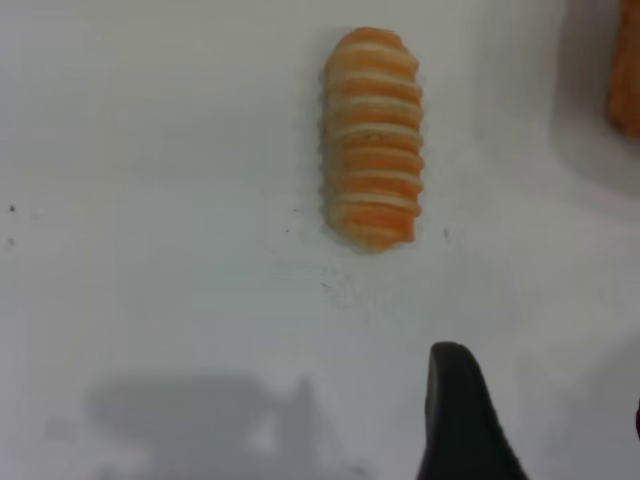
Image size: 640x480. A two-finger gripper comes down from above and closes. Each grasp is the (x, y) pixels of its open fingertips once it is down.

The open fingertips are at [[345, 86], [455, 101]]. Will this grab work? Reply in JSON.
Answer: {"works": false, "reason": "finger_hits_object"}

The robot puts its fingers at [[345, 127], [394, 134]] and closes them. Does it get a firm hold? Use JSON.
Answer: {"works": false, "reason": "too_narrow"}

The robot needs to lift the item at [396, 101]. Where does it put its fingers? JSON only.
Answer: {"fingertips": [[308, 139], [429, 149]]}

